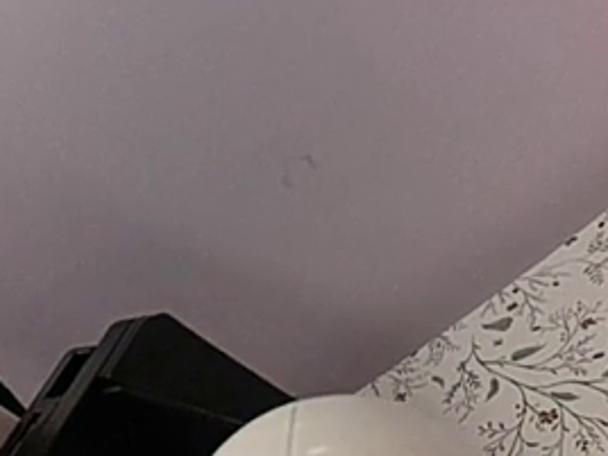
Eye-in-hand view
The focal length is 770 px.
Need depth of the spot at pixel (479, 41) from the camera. 29.6 inches
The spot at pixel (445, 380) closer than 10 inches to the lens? no
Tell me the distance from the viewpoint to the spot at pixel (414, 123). 29.8 inches
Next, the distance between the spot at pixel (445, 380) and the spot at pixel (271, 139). 10.8 inches
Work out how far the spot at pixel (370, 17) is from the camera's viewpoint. 28.3 inches
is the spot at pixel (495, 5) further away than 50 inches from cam no
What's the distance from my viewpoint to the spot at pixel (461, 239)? 31.5 inches
